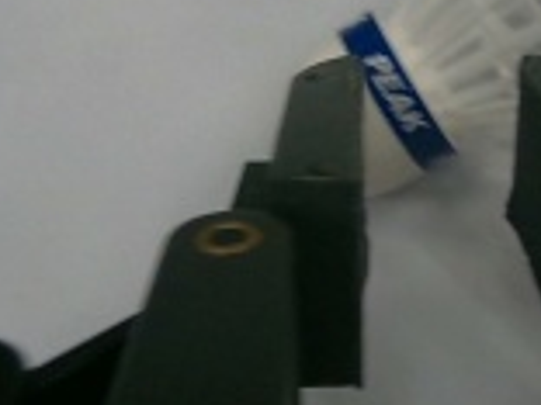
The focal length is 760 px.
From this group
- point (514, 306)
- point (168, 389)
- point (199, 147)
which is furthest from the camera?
point (199, 147)

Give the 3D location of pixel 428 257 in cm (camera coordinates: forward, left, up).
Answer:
(12.2, -2.6, -0.9)

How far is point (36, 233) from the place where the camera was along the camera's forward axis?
5.39 inches

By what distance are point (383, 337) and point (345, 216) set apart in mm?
48

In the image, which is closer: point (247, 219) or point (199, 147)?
point (247, 219)

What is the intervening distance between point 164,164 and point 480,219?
0.056 m

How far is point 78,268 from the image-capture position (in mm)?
133

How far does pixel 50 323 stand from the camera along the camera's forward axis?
0.131 m

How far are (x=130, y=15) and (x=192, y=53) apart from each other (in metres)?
0.016

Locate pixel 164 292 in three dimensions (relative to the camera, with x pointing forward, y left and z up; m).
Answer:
(0.069, 0.009, -0.008)

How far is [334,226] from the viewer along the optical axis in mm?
77

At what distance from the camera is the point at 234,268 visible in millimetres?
71

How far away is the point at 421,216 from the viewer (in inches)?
4.73

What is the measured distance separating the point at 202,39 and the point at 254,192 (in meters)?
0.064

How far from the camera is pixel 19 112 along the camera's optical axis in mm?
146

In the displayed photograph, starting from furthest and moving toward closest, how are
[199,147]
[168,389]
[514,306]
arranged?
[199,147] → [514,306] → [168,389]

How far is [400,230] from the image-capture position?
0.122 m

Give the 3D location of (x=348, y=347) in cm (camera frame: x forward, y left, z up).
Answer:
(8.0, -0.8, -1.5)

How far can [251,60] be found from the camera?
0.140 meters

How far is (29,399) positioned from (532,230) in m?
0.059

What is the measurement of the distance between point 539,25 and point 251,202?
50 millimetres

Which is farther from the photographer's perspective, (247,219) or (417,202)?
(417,202)
